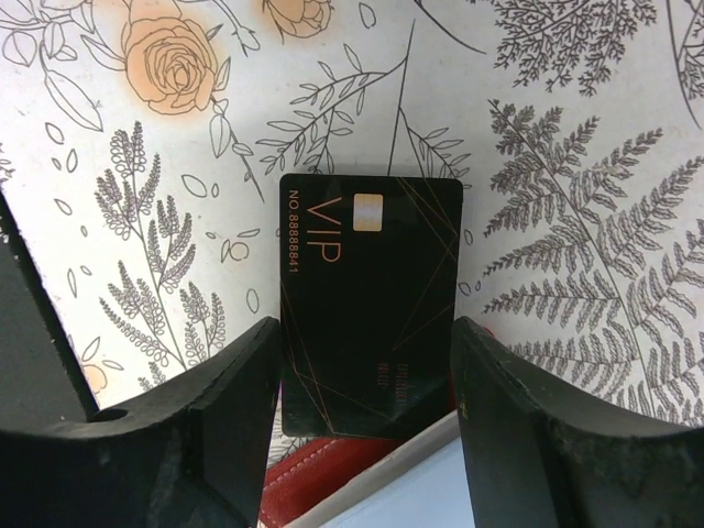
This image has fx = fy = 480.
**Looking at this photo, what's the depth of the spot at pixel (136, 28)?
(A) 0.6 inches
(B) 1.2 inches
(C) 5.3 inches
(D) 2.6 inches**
C

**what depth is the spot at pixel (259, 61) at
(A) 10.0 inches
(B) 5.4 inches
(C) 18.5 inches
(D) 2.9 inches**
B

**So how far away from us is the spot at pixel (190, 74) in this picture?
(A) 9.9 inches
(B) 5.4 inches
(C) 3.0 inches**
B

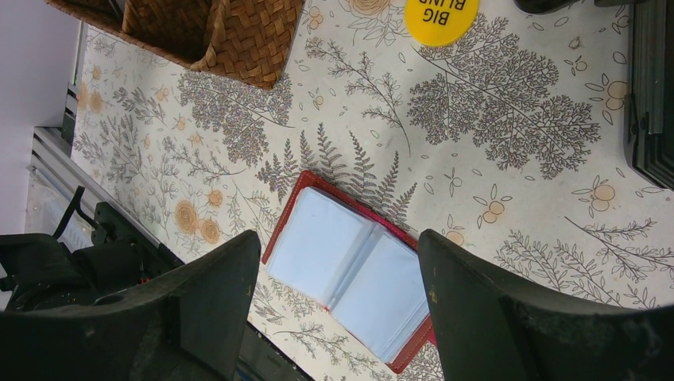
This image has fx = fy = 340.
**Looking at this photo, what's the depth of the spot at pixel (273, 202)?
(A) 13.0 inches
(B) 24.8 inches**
A

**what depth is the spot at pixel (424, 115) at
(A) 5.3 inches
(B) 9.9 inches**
B

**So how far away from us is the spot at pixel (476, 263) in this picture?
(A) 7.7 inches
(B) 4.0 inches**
B

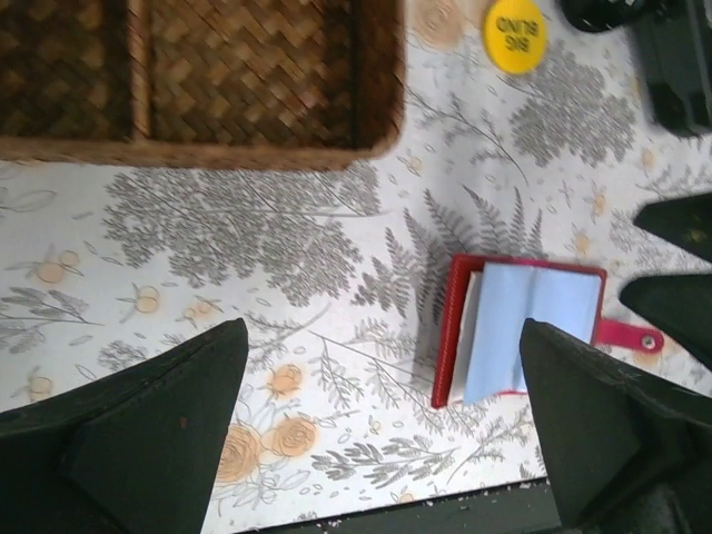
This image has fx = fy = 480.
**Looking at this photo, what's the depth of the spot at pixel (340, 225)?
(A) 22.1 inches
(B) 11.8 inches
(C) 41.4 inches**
B

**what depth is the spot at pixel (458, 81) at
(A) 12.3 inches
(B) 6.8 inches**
A

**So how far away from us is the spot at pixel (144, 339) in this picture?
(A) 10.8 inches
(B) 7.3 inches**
A

